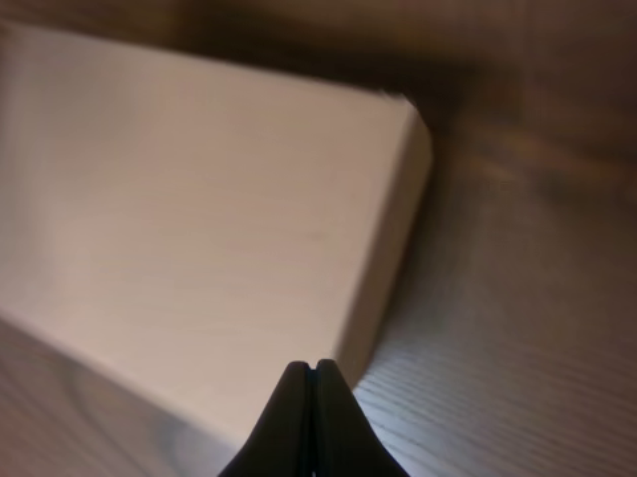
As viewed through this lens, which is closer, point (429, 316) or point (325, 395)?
point (325, 395)

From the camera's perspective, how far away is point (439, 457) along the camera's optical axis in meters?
0.231

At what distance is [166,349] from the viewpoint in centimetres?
16.6

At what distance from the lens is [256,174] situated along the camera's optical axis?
155mm

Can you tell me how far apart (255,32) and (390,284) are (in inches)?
7.04

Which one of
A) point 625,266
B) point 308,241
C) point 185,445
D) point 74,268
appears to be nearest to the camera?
point 308,241

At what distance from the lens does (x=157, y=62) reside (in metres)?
0.172

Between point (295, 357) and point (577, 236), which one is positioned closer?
point (295, 357)

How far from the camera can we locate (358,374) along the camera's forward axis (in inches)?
9.04

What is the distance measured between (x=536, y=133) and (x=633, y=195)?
5.3 centimetres

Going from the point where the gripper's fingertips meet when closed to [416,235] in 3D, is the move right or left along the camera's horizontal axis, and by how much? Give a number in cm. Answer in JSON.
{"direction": "right", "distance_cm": 5.6}

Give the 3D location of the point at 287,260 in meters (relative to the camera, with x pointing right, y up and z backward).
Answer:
(-0.011, -0.008, -0.150)

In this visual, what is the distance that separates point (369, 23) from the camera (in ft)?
0.812

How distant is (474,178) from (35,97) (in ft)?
0.713

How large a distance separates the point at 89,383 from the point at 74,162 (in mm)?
198

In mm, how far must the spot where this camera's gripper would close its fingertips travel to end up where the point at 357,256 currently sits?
57

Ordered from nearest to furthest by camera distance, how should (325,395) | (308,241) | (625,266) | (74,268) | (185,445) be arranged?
(325,395) < (308,241) < (74,268) < (625,266) < (185,445)

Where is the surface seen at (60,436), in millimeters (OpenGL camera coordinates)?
(-195, -150, -318)

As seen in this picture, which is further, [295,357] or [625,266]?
[625,266]

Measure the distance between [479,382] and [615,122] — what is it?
0.144 meters

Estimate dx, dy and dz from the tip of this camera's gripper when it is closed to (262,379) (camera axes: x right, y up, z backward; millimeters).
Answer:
(-17, -16, -57)

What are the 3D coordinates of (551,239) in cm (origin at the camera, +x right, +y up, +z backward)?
(11.6, 0.0, -21.6)

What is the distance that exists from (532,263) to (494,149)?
0.061m

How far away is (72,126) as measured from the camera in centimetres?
18.4

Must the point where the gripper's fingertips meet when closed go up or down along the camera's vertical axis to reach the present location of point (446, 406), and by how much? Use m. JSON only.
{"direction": "down", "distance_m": 0.055}

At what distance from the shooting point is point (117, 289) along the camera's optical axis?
0.174 m

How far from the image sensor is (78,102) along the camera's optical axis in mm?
183
